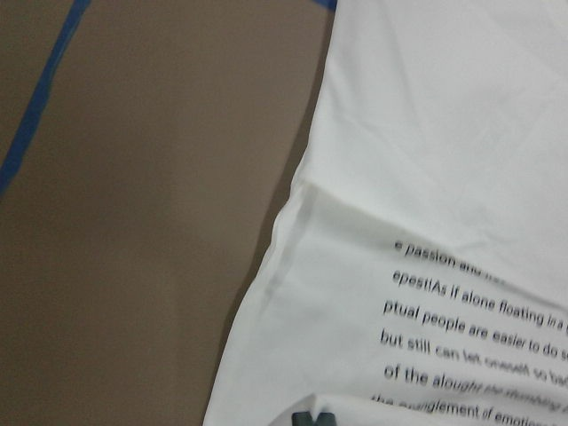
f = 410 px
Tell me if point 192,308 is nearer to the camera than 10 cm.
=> nope
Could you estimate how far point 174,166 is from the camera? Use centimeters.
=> Point 174,166 sits about 27.0 cm away.
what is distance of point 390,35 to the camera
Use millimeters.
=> It's 310 mm away.
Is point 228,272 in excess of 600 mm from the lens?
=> nope
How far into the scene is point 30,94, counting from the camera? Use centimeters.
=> Close to 25.7 cm.
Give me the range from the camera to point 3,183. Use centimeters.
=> I'd say 24.8 cm.
